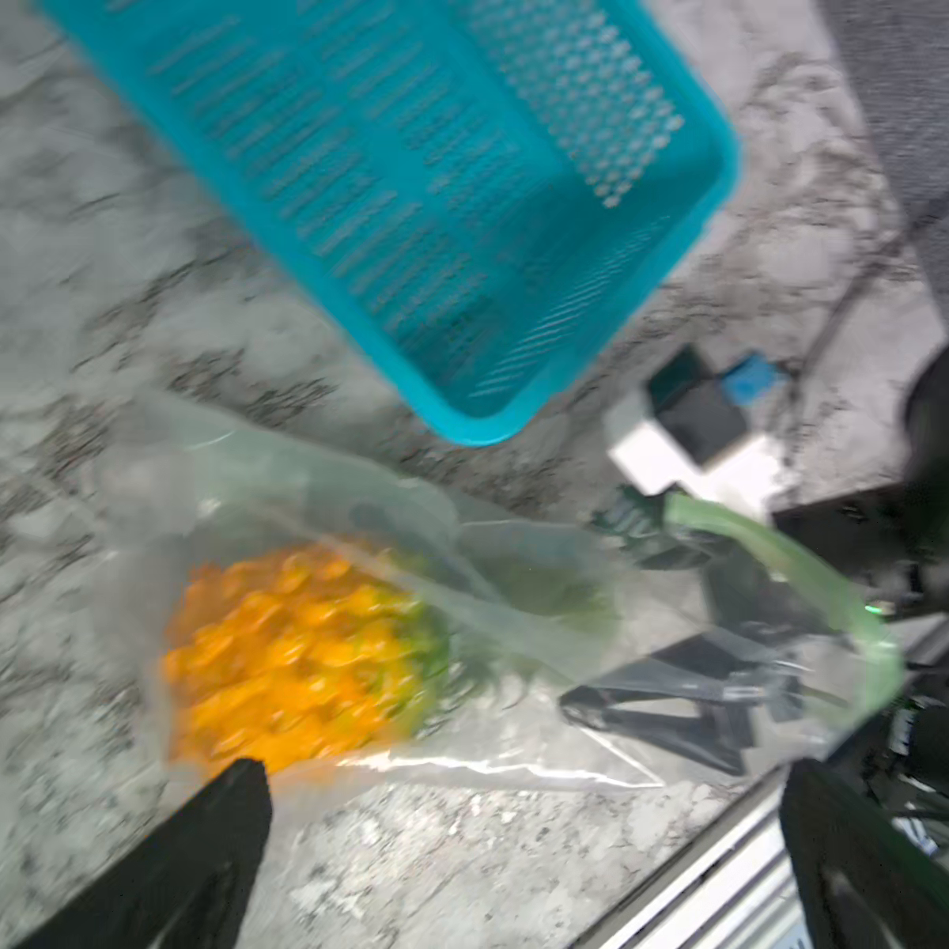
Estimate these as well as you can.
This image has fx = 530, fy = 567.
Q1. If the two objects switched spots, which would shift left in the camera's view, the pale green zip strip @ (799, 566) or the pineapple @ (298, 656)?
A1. the pale green zip strip

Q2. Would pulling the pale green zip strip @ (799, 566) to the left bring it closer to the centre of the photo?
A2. yes

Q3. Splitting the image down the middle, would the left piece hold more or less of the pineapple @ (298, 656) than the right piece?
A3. more

